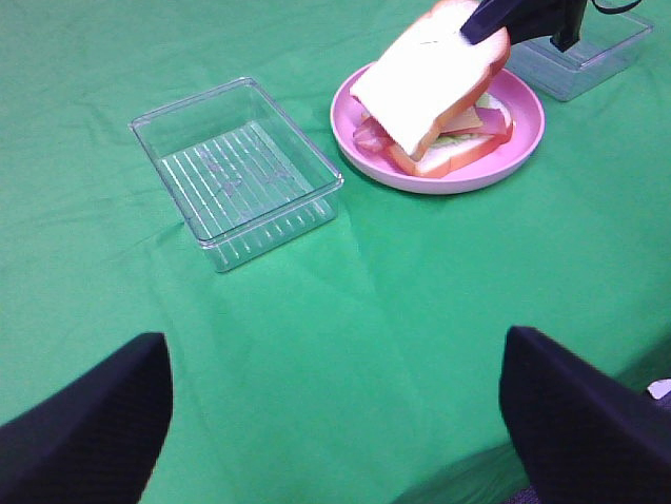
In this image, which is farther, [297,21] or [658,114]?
[297,21]

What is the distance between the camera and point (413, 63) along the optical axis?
1.504 feet

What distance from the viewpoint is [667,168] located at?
1.629ft

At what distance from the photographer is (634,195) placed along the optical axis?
47.7 cm

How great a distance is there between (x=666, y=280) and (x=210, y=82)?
1.685ft

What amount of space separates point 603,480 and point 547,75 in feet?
1.87

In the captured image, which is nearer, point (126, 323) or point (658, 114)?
point (126, 323)

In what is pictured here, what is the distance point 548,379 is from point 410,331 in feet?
1.00

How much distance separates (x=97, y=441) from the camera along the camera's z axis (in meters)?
0.09

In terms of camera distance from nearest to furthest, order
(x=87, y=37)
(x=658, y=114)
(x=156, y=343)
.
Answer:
(x=156, y=343) < (x=658, y=114) < (x=87, y=37)

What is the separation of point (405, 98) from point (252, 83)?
0.17 metres

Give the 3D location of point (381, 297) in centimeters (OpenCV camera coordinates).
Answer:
(3.7, 3.7, 42.2)

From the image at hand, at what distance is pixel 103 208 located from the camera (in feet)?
1.64

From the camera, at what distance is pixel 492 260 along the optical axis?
0.44 meters

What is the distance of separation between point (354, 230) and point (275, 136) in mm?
147

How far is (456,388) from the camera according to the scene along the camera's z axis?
0.37 meters

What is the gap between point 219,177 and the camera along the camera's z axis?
51.6cm

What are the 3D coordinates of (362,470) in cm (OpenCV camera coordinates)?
(1.8, 14.0, 34.4)

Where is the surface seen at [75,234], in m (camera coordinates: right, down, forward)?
(-0.239, -0.016, 0.480)

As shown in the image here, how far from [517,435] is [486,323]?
0.30 meters

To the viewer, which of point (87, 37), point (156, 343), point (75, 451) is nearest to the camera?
point (75, 451)

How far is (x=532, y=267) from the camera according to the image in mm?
434

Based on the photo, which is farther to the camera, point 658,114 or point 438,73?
point 658,114
